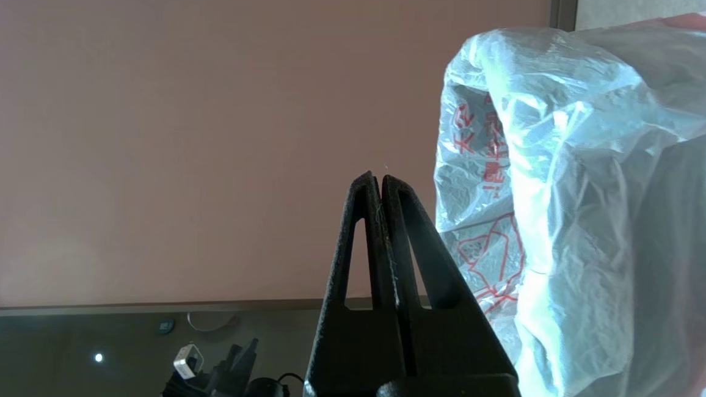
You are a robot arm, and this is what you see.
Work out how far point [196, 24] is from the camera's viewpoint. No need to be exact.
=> About 65 centimetres.
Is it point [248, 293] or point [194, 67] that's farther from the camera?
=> Looks like point [248, 293].
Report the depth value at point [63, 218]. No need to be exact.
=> Estimated at 74 centimetres.
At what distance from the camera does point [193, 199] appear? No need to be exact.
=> Roughly 74 centimetres from the viewpoint.
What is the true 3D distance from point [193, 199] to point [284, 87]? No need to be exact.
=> I get 27 centimetres.
